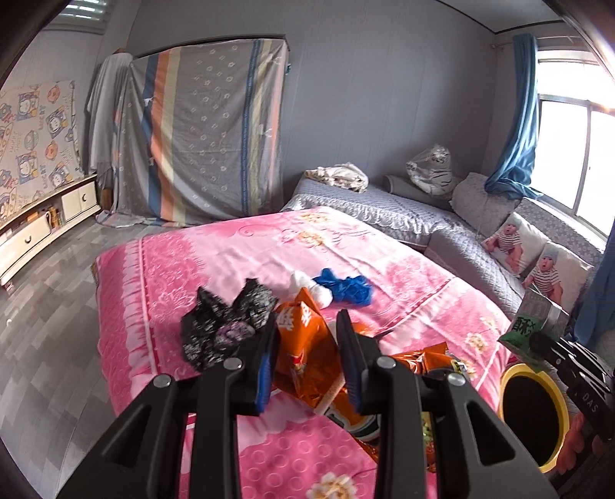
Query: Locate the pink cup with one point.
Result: I don't see the pink cup anywhere in the frame.
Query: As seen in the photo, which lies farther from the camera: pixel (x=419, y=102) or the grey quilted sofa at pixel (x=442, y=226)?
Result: Pixel (x=419, y=102) lies farther out.
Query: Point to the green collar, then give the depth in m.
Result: No green collar in view, so I can't say.
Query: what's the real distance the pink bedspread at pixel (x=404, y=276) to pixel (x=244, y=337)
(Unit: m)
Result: My estimate is 0.39 m.
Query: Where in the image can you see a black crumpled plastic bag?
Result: (x=223, y=326)
